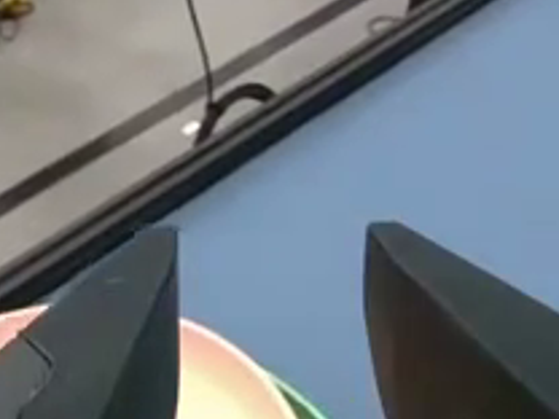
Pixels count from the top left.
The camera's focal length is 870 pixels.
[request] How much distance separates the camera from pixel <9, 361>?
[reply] It's roughly 0.069 m from the lens.
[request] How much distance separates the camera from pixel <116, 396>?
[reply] It's roughly 0.067 m from the lens.
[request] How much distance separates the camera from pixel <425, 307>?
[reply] It's roughly 0.087 m from the lens.
